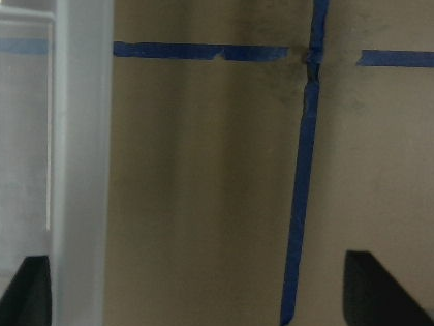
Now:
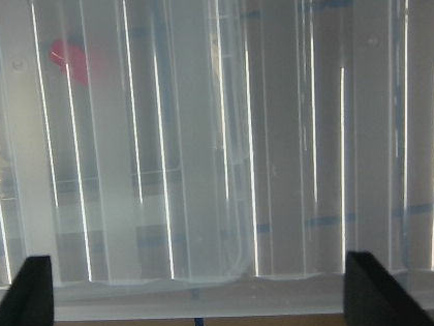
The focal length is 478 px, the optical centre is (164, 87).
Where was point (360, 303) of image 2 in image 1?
on the gripper
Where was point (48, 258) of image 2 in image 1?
on the gripper
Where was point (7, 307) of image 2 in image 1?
on the gripper
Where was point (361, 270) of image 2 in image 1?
on the gripper
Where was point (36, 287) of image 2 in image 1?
on the gripper
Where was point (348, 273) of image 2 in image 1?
on the gripper
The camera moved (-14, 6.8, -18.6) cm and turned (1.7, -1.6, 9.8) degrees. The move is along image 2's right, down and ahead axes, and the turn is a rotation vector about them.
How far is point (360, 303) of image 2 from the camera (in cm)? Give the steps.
In image 1: it moves with the camera, so can't triangulate
Depth: about 13.4 cm
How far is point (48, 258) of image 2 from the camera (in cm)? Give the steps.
In image 1: it moves with the camera, so can't triangulate
Depth: about 14.2 cm
